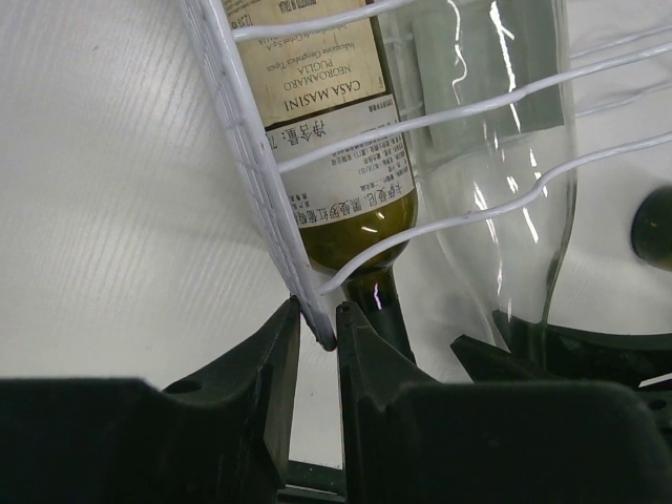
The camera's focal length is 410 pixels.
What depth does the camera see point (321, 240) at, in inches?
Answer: 7.3 in, roughly.
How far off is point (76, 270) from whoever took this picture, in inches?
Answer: I'd estimate 9.1 in.
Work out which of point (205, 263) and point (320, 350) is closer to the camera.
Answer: It's point (205, 263).
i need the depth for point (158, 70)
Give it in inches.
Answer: About 8.7 in.
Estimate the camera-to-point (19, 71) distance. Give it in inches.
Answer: 8.0 in.
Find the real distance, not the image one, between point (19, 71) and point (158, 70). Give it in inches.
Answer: Roughly 2.5 in.
